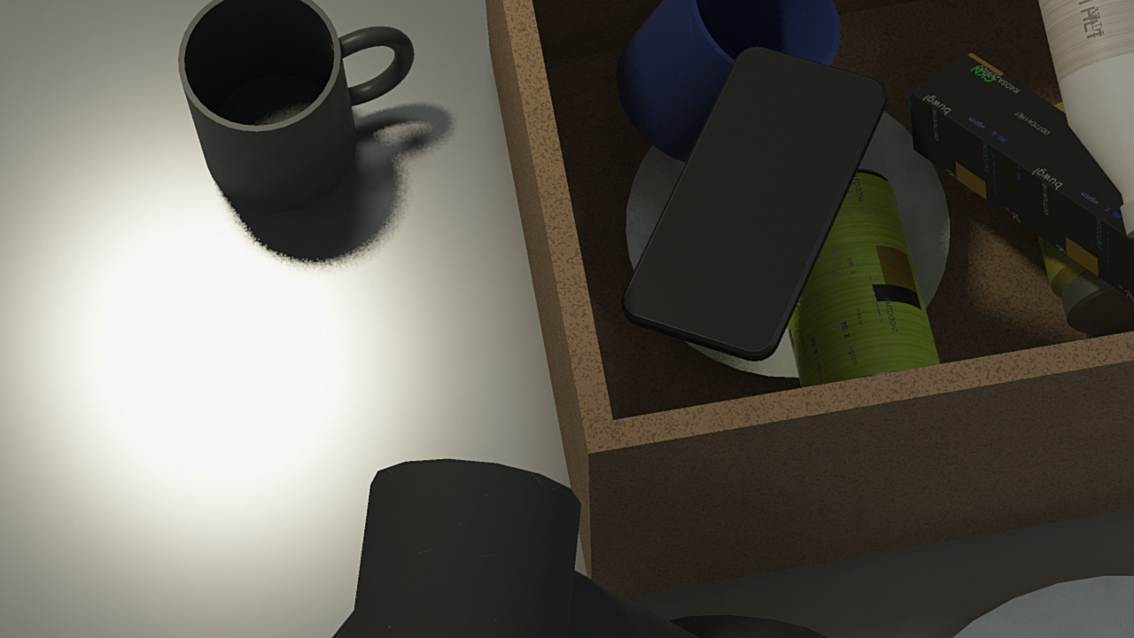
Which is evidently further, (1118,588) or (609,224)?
(609,224)

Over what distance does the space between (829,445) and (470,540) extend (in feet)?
0.73

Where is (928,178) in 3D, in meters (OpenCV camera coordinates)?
(0.180, -0.070, 1.504)

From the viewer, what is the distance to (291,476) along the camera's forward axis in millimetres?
1474

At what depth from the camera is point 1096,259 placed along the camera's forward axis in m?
1.40

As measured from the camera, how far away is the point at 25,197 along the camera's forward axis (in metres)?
1.53

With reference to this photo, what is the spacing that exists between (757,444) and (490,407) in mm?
245

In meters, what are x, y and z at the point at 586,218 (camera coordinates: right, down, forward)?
(0.010, -0.051, 1.519)

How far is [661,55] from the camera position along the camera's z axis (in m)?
1.41

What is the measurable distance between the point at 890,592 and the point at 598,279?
0.21 meters

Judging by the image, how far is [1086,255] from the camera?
1402 millimetres

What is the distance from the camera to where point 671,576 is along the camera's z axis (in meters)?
1.43

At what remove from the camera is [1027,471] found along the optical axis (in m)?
1.37

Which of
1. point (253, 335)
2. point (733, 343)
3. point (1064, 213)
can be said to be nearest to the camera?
point (733, 343)

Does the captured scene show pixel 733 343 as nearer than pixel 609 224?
Yes

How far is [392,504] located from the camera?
1143 millimetres

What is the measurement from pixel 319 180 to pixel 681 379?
0.21m
